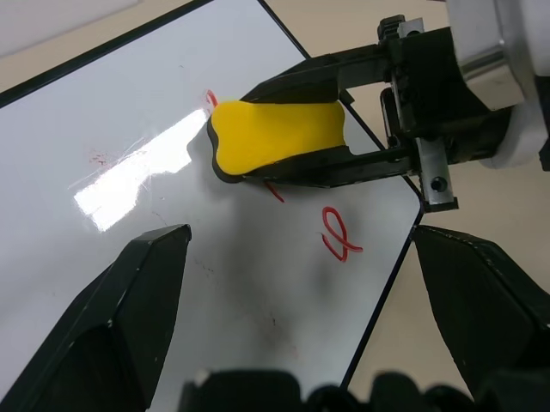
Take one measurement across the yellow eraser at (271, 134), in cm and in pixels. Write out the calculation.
True size ~ 6.1 cm
Endpoints: (217, 139), (343, 129)
Size in pixels = sqrt((343 - 217)**2 + (139 - 129)**2) = 126 px
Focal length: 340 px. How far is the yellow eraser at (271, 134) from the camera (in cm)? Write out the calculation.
Depth = focal length * true size / size in pixels = 340 * 6.1 / 126 = 16.5 cm
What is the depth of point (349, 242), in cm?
19.8
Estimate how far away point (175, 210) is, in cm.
15.4
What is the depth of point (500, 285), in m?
0.07
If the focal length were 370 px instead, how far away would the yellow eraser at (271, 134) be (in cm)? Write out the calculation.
Depth = focal length * true size / size in pixels = 370 * 6.1 / 126 = 17.9 cm
